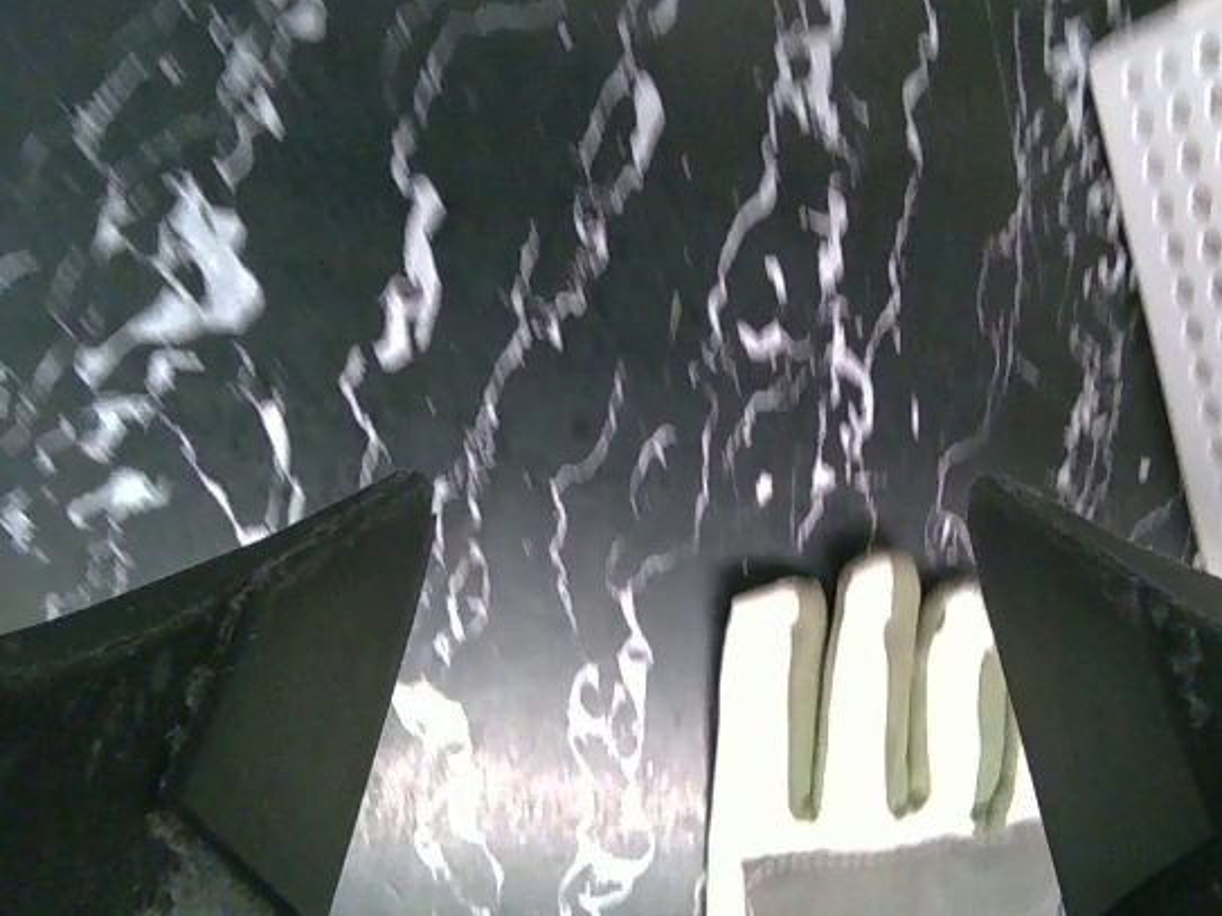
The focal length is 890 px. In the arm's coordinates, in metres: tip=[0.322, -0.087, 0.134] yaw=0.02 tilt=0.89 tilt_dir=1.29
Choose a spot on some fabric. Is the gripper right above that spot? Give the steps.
Fabric: at (998, 872)
Spot straight below the gripper: (562, 433)
Offset right in the picture ≈ 0.151 m
Offset up in the picture ≈ -0.158 m
Picture right, in the arm's axes = (cos(yaw), sin(yaw)) = (cos(0.02), sin(0.02)) = (1.000, 0.020)
Picture up, in the arm's axes = (-sin(yaw), cos(yaw)) = (-0.020, 1.000)
Move = offset right × picture right + offset up × picture up = 0.151 × (1.000, 0.020) + (-0.158) × (-0.020, 1.000) = (0.154, -0.155) m
New position = tip + move = (0.322, -0.087) + (0.154, -0.155) = (0.476, -0.242) m
Length of the move = √(0.154² + (-0.155)²) = 0.218 m
Lined up (within 0.02 m)? 0.218 ≥ 0.02, so no
